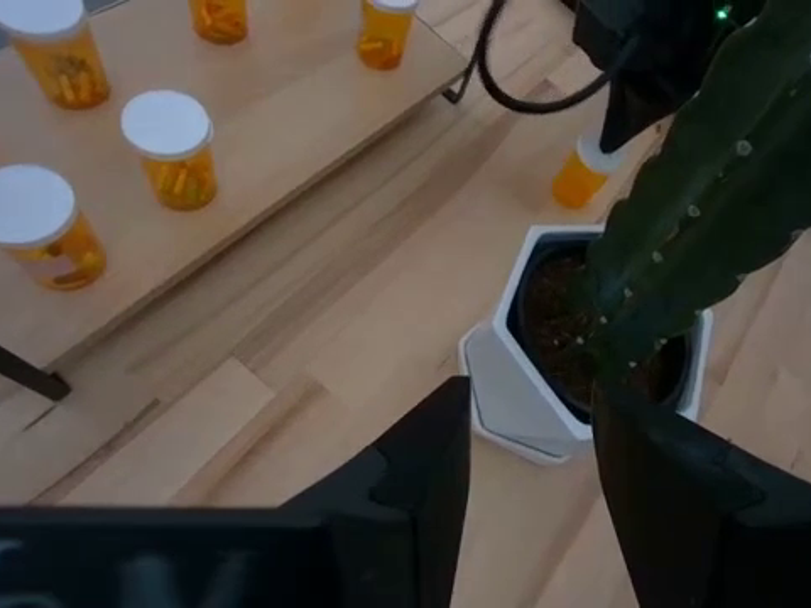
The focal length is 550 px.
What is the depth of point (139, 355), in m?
0.359
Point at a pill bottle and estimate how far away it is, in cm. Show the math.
Position in the image: (21, 211)
Opposite edges: (14, 257), (69, 186)
Apparent span = √((69 − 14)² + (257 − 186)²) = 90 px
Real span ≈ 4.4 cm
Depth = focal length × real span / apparent span = 550 × 4.4 / 90 = 26.9 cm
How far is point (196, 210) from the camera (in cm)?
36.4
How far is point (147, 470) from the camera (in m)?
0.338
